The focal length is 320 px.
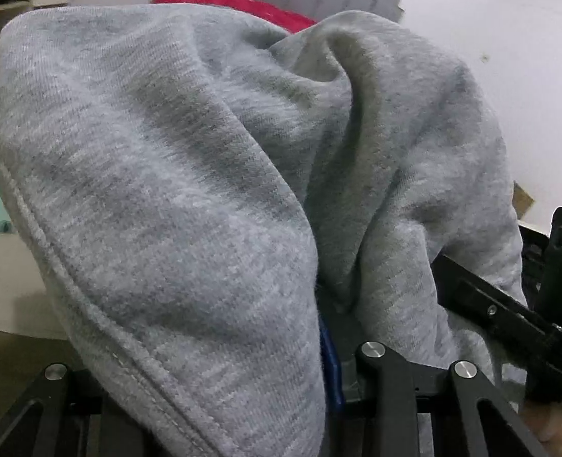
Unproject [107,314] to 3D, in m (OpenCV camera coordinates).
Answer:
(-0.037, 0.019, 0.059)

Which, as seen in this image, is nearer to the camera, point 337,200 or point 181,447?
point 181,447

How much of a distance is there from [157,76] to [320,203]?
73mm

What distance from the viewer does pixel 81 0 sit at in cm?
120.4

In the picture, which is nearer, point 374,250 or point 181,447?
point 181,447

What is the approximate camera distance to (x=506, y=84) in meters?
2.058

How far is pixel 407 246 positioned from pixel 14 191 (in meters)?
0.129

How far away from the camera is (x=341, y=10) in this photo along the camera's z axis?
5.198 ft

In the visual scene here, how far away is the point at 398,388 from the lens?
0.077 metres

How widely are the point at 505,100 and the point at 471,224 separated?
9.374 feet

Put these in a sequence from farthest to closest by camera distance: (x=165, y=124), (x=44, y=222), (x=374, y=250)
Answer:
(x=374, y=250), (x=165, y=124), (x=44, y=222)

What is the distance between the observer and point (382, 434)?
0.062 metres

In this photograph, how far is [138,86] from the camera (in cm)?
7.9

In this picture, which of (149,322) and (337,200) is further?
(337,200)

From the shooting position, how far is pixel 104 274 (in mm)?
60

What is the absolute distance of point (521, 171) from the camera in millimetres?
1910

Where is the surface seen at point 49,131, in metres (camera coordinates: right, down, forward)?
(-0.056, -0.023, 0.058)

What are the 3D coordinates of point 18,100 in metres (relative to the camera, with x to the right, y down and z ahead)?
(-0.069, -0.033, 0.057)

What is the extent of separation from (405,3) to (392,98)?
2270 mm

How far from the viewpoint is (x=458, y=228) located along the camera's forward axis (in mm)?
129

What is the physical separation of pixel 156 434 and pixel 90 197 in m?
0.058

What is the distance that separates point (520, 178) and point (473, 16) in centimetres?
132.7

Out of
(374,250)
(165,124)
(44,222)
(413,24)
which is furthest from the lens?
(413,24)
